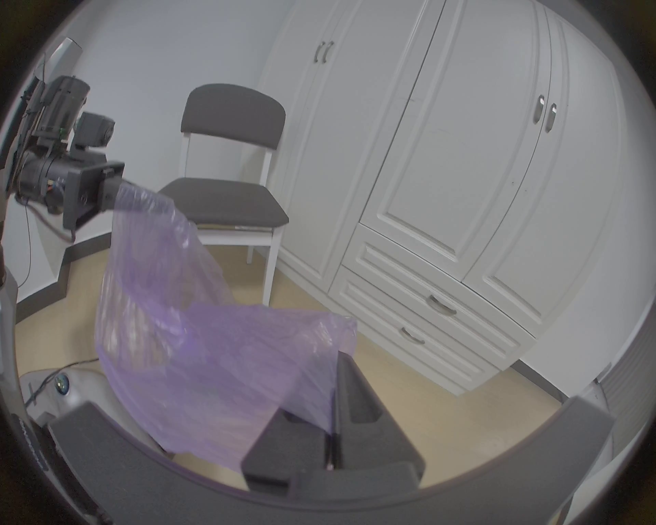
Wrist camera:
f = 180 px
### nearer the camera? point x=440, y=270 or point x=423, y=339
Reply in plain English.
Looks like point x=440, y=270.

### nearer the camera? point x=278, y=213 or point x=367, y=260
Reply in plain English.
Looks like point x=278, y=213.

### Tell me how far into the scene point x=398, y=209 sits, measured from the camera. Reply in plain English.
About 53 cm.

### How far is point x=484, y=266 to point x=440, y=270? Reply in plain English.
I get 14 cm.

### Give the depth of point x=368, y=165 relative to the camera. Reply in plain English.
Depth: 53 cm.

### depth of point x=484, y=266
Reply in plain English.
43 cm.

